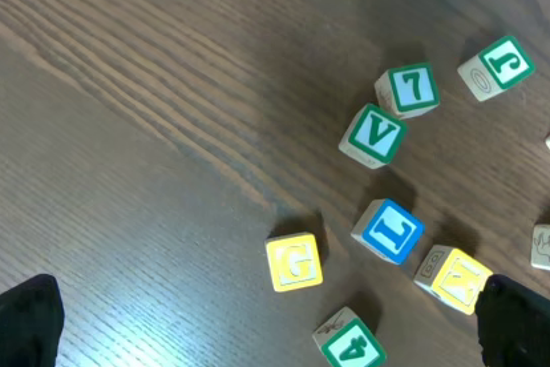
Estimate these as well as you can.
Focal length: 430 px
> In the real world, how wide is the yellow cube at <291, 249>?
30 mm
